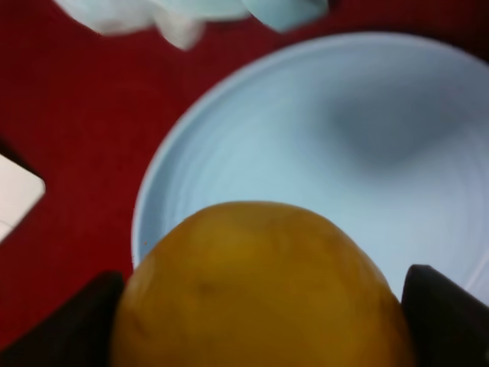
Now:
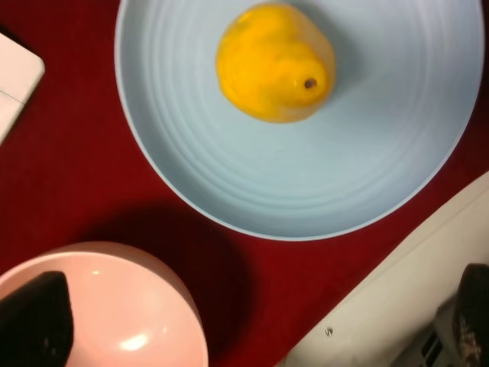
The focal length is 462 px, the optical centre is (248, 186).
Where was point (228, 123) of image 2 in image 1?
hidden
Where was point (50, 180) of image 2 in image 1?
[37, 303]
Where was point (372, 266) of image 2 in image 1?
out of view
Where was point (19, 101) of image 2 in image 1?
[9, 224]
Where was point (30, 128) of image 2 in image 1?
[21, 250]
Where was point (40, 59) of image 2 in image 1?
[41, 180]
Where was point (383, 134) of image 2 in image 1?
hidden
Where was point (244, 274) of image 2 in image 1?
out of view
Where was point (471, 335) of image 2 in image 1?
on the gripper
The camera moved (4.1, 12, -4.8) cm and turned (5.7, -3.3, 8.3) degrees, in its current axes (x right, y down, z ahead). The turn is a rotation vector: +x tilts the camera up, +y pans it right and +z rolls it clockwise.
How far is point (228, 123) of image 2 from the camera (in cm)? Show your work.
Match in image 1: hidden, so can't triangulate
Depth by eye ≈ 31.8 cm
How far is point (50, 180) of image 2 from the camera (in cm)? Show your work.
Match in image 1: (37, 303)
Lens distortion: small
Without the rotation = (37, 303) rotated by (-5.7, 3.3, -8.3) degrees = (84, 378)
Parallax in y = 378 - 180 = 198 px
Pixels from centre = 378 - 186 = 192 px
Depth = (focal length * move down - pixels from centre * move ahead) / parallax = (462 * 12 - 192 * (-4.8)) / 198 = (5544 - (-921.6)) / 198 = 6465.6 / 198 = 32.7 cm
